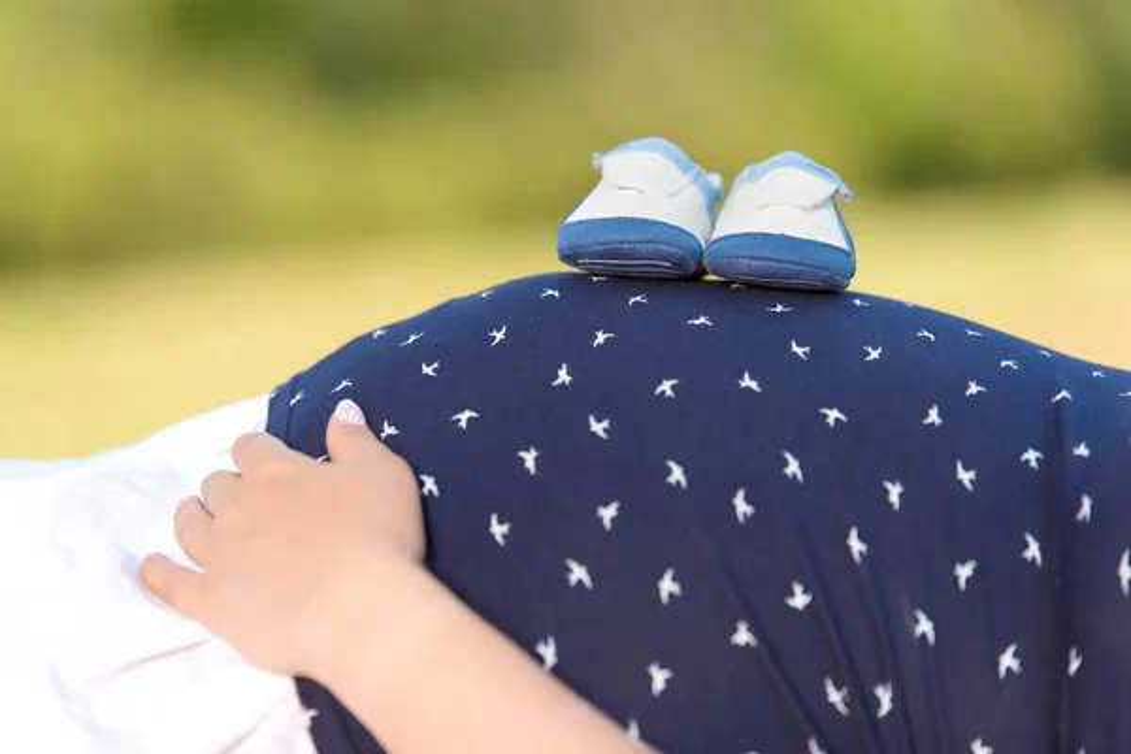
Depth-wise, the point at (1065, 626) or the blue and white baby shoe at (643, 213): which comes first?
The point at (1065, 626)
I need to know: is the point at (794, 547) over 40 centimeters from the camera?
Yes
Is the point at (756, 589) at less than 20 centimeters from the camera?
No
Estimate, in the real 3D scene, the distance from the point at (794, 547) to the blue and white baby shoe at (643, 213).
~15.5 centimeters
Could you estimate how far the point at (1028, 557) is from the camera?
~55.1 centimeters
